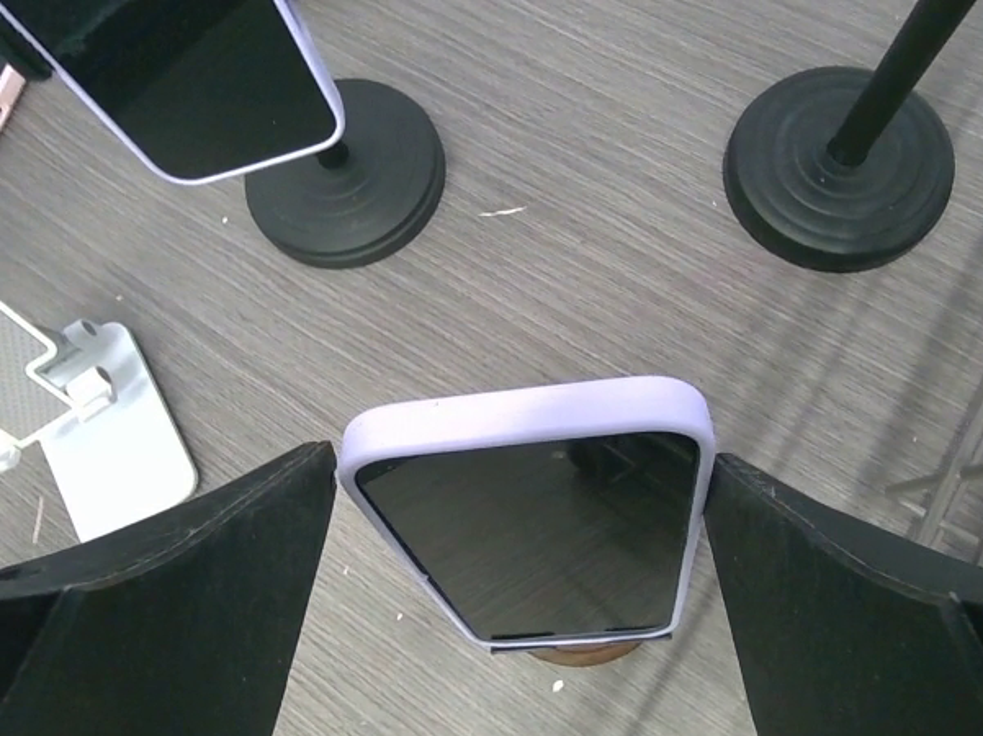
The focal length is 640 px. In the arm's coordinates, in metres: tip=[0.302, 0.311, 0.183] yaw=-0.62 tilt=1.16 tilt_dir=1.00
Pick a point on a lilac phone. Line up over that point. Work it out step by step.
Lilac phone: at (524, 516)
Going straight down, the gripper lands at: (513, 469)
Gap right in the picture ≈ 0.003 m
Gap up in the picture ≈ -0.011 m
Picture right, in the arm's axes = (cos(yaw), sin(yaw)) = (cos(-0.62), sin(-0.62)) = (0.814, -0.581)
Picture up, in the arm's axes = (-sin(yaw), cos(yaw)) = (0.581, 0.814)
Move = gap right · picture right + gap up · picture up = 0.003 · (0.814, -0.581) + (-0.011) · (0.581, 0.814) = (-0.004, -0.011) m
New position = tip + move = (0.302, 0.311) + (-0.004, -0.011) = (0.298, 0.300) m
Distance to move = √((-0.004)² + (-0.011)²) = 0.012 m
Lined up already (within 0.02 m)? 0.012 < 0.02, so yes
